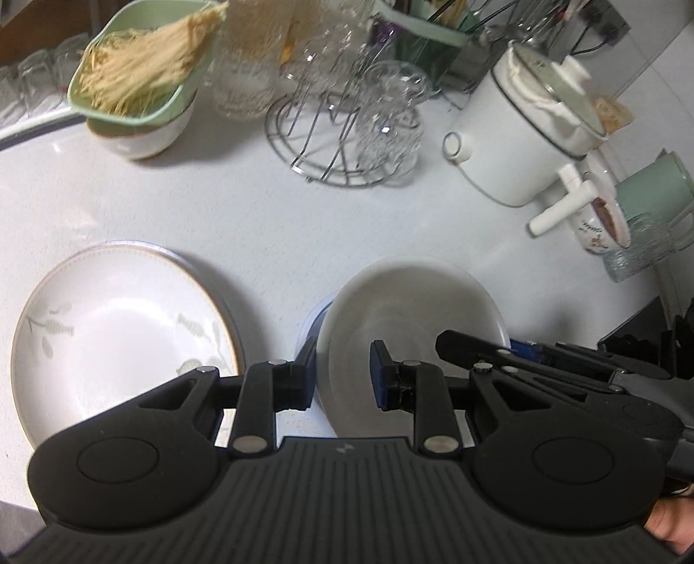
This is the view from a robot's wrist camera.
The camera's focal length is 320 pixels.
Prompt: does pixel (574, 52) sit further than 20 cm away from the lens
Write 1 for yes and 0 for no.
Response: 1

Prompt: Tell me which of the utensil caddy at (427, 32) and the patterned plate at (118, 335) is more distant from the lens.
Response: The utensil caddy

Prompt: Would pixel (111, 149) be more than 54 cm from the camera in this shot? Write 1 for yes and 0 for no.
Response: 0

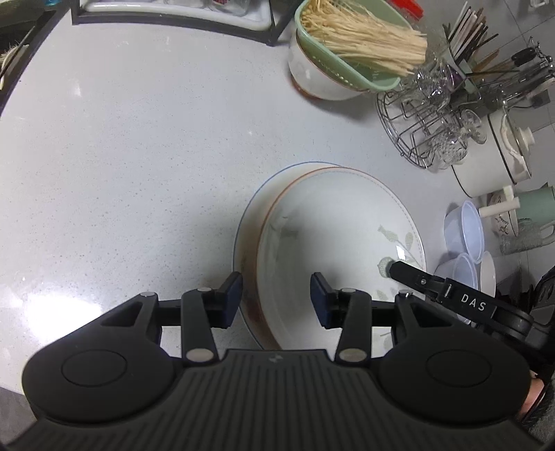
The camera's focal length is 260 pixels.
Prompt: does the leaf-patterned bowl at (333, 222) sit further than 40 cm away from the lens
Write 1 for yes and 0 for no.
Response: 0

Prompt: Tell me which of pixel (377, 228) and pixel (179, 426) is more distant from the lens.
Response: Pixel (377, 228)

Prompt: Would the white bench at (139, 156) be more than 13 cm from the camera in this shot? Write 1 for yes and 0 for no.
Response: 1

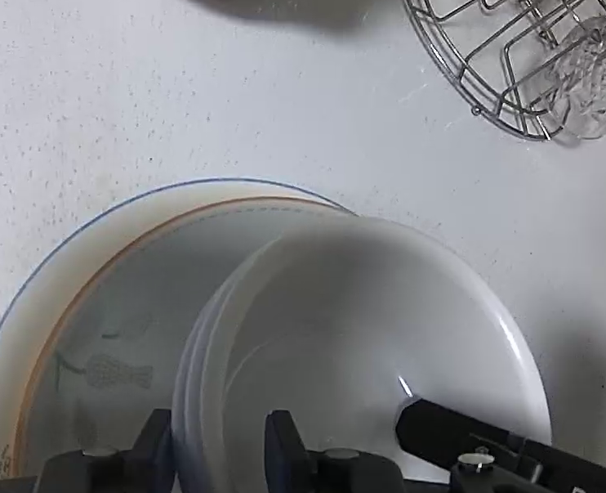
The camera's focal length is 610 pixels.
Prompt: does pixel (21, 97) sit further than 40 cm away from the lens
Write 1 for yes and 0 for no.
Response: 0

Prompt: Tell me which of pixel (364, 19) and pixel (472, 450) is more distant from the lens.
Response: Pixel (364, 19)

Prompt: Would the patterned plate at (79, 308) be more than 8 cm from the camera in this shot? Write 1 for yes and 0 for no.
Response: 1

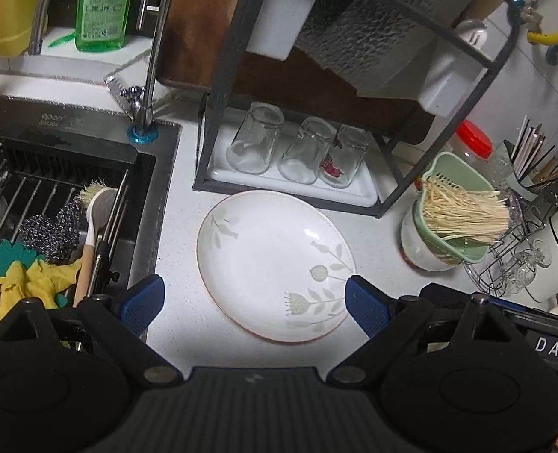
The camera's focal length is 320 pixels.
Prompt: does the floral plate at (278, 266) sit further than 50 cm away from the lens
Write 1 for yes and 0 for no.
Response: 0

Prompt: Tell me which of pixel (433, 55) and the desk at (376, 236) is more distant from the lens.
Response: The desk at (376, 236)

Prompt: Would pixel (422, 75) be more than 20 cm from the camera in this shot? Write 1 for yes and 0 for no.
Response: 1

